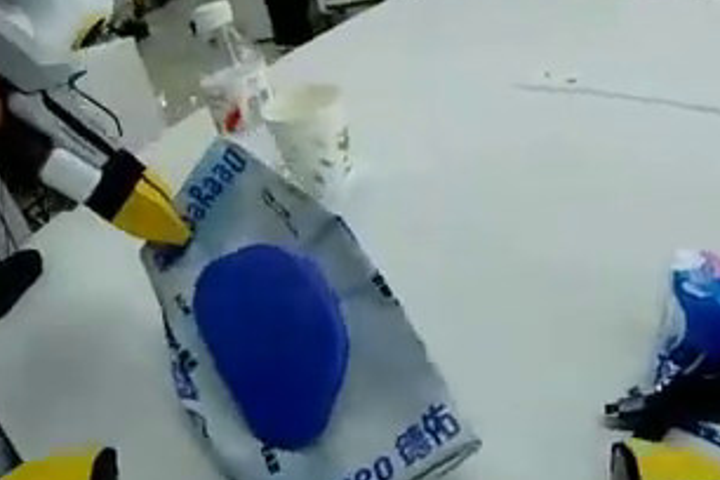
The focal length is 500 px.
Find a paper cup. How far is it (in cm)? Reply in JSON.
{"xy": [307, 118], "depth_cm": 38.0}
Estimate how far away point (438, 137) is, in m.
0.47
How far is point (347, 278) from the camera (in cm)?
23.1
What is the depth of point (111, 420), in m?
0.28
